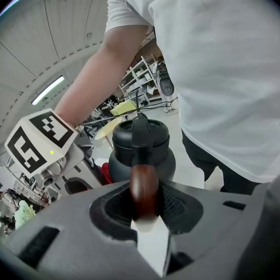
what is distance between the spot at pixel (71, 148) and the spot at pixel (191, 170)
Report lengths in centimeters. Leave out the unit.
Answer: 30.6
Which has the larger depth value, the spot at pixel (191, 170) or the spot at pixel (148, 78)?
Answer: spot at pixel (148, 78)
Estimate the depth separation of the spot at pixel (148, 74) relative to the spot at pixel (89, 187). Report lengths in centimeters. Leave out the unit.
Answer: 279.8
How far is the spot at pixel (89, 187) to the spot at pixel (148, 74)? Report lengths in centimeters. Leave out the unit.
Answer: 400.8
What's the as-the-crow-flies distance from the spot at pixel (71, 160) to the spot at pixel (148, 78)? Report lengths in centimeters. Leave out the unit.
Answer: 399.2
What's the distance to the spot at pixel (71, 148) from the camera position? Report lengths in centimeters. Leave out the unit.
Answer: 9.8
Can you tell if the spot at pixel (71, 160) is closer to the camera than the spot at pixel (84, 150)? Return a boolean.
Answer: true
